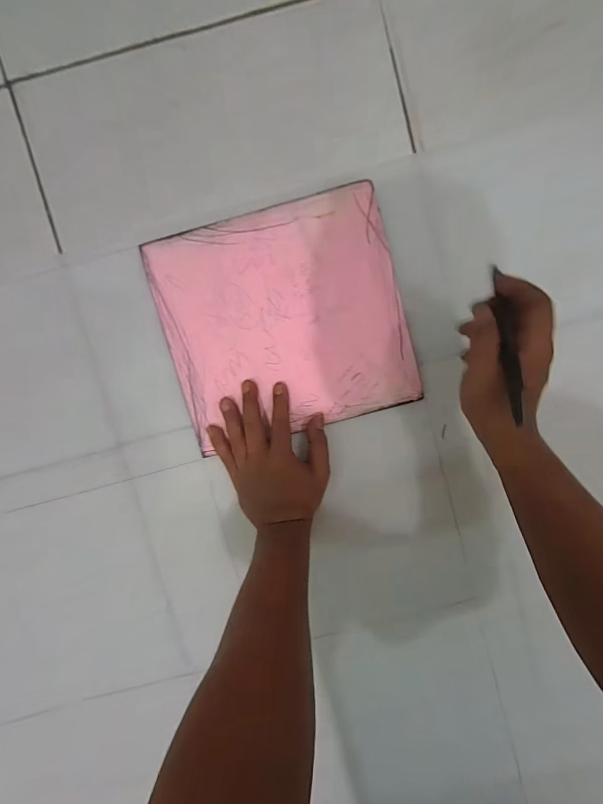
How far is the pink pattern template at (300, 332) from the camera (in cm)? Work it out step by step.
Edge pixels: (169, 350), (398, 288)
Physical size across the view ≈ 25.8 cm
Size in the image = √((398 - 169)² + (350 - 288)²) = 237 px
Focal length ≈ 360 px
Depth = focal length · physical size / size in the image = 360 · 25.8 / 237 = 39.2 cm
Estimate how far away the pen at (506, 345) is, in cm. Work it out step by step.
Edge pixels: (495, 265), (522, 423)
Physical size across the view ≈ 13.1 cm
Size in the image = √((522 - 495)² + (423 - 265)²) = 160 px
Depth = focal length · physical size / size in the image = 360 · 13.1 / 160 = 29.5 cm
